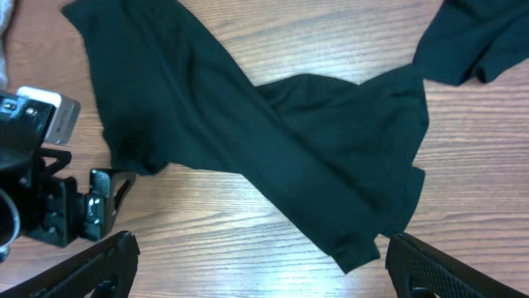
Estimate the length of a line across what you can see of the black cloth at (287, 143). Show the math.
Actual size ≈ 50.6 cm
Opposite edges: (94, 91), (422, 180)
Size in the image = √((422 − 94)² + (180 − 91)²) = 340 px
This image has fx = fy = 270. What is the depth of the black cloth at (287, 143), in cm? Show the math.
Distance from the camera = focal length × actual size / size in the image = 270 × 50.6 / 340 = 40.2 cm
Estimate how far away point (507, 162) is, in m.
0.339
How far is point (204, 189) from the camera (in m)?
0.400
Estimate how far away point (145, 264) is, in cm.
41.1
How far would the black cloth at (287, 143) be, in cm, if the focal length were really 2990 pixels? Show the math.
Distance from the camera = focal length × actual size / size in the image = 2990 × 50.6 / 340 = 445.0 cm
